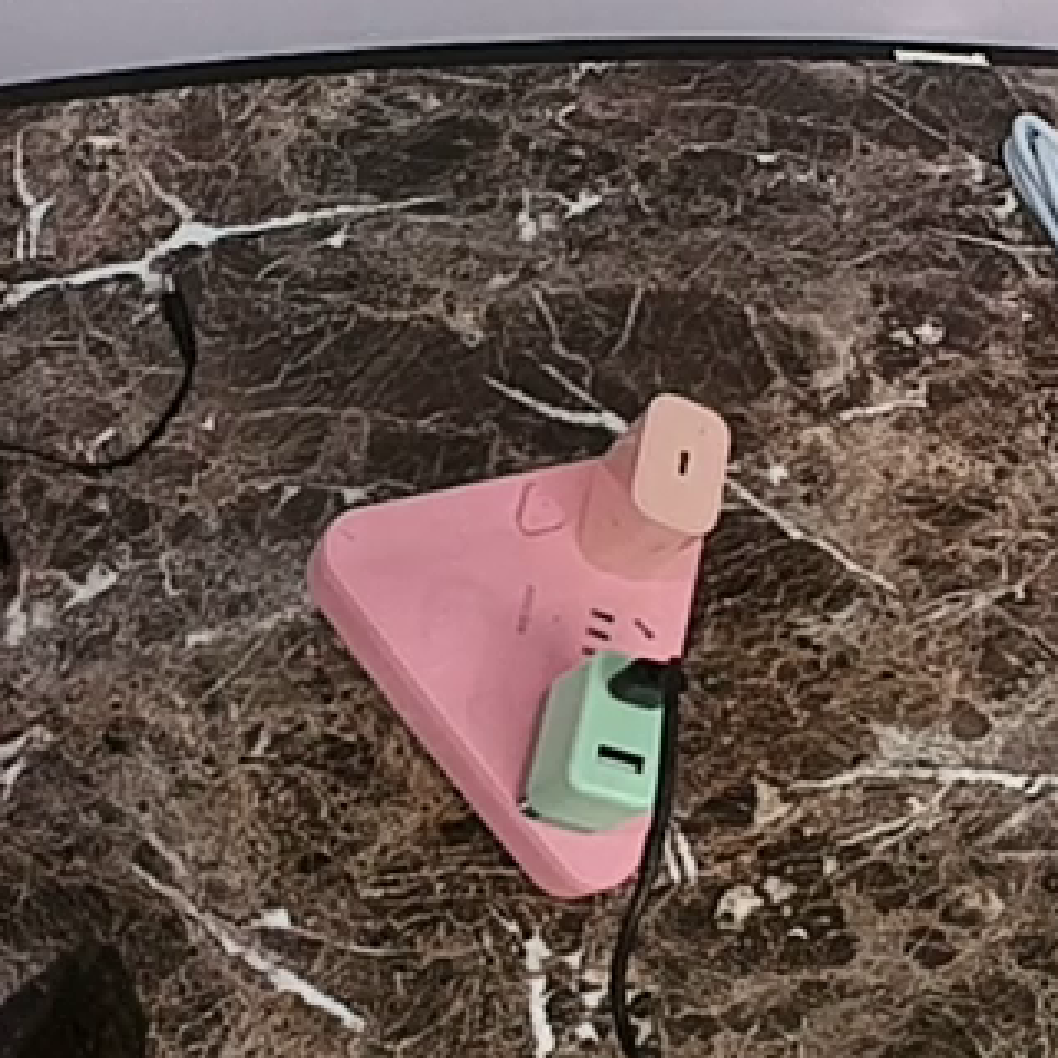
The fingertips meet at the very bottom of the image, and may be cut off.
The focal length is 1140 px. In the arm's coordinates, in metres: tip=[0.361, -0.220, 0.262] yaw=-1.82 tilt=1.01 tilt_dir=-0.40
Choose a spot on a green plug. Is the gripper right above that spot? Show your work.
Green plug: at (600, 742)
Where the gripper would land: (421, 1042)
Gap right in the picture ≈ 0.036 m
Gap up in the picture ≈ 0.075 m
Picture right, in the arm's axes = (cos(yaw), sin(yaw)) = (cos(-1.82), sin(-1.82)) = (-0.247, -0.969)
Picture up, in the arm's axes = (-sin(yaw), cos(yaw)) = (0.969, -0.247)
Move = gap right * picture right + gap up * picture up = 0.036 * (-0.247, -0.969) + 0.075 * (0.969, -0.247) = (0.064, -0.053) m
New position = tip + move = (0.361, -0.220) + (0.064, -0.053) = (0.425, -0.273) m
Distance to move = sqrt(0.064^2 + (-0.053)^2) = 0.083 m
Lined up (within 0.02 m)? 0.083 >= 0.02, so no
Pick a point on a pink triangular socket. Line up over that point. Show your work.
Pink triangular socket: at (434, 623)
Where the gripper would land: (421, 1042)
Gap right in the picture ≈ -0.005 m
Gap up in the picture ≈ 0.117 m
Picture right, in the arm's axes = (cos(yaw), sin(yaw)) = (cos(-1.82), sin(-1.82)) = (-0.247, -0.969)
Picture up, in the arm's axes = (-sin(yaw), cos(yaw)) = (0.969, -0.247)
Move = gap right * picture right + gap up * picture up = -0.005 * (-0.247, -0.969) + 0.117 * (0.969, -0.247) = (0.115, -0.024) m
New position = tip + move = (0.361, -0.220) + (0.115, -0.024) = (0.476, -0.244) m
Distance to move = sqrt(0.115^2 + (-0.024)^2) = 0.117 m
Lined up already (within 0.02 m)? 0.117 >= 0.02, so no
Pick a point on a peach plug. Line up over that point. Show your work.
Peach plug: at (659, 481)
Where the gripper would land: (421, 1042)
Gap right in the picture ≈ 0.054 m
Gap up in the picture ≈ 0.153 m
Picture right, in the arm's axes = (cos(yaw), sin(yaw)) = (cos(-1.82), sin(-1.82)) = (-0.247, -0.969)
Picture up, in the arm's axes = (-sin(yaw), cos(yaw)) = (0.969, -0.247)
Move = gap right * picture right + gap up * picture up = 0.054 * (-0.247, -0.969) + 0.153 * (0.969, -0.247) = (0.135, -0.090) m
New position = tip + move = (0.361, -0.220) + (0.135, -0.090) = (0.496, -0.310) m
Distance to move = sqrt(0.135^2 + (-0.090)^2) = 0.162 m
Lined up already (within 0.02 m)? 0.162 >= 0.02, so no
